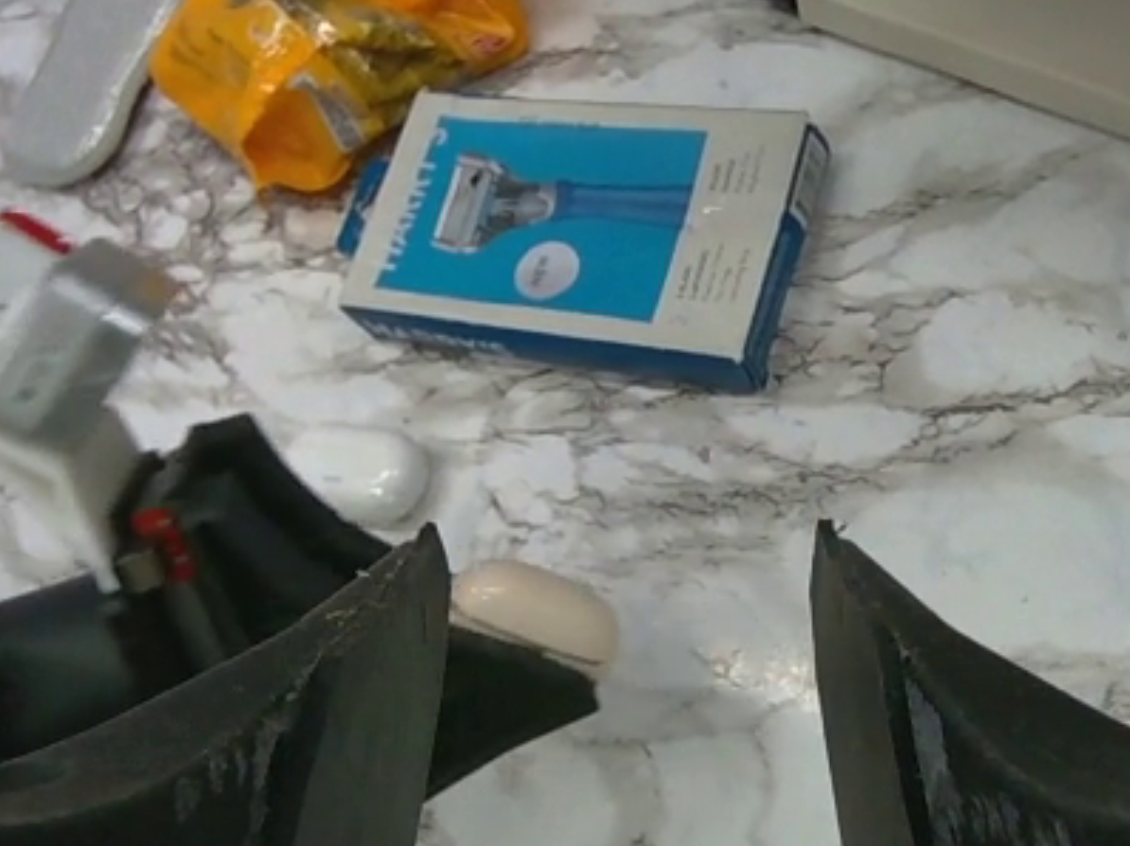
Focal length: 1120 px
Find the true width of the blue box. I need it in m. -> 0.116 metres.
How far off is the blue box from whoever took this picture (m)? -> 0.476 metres.
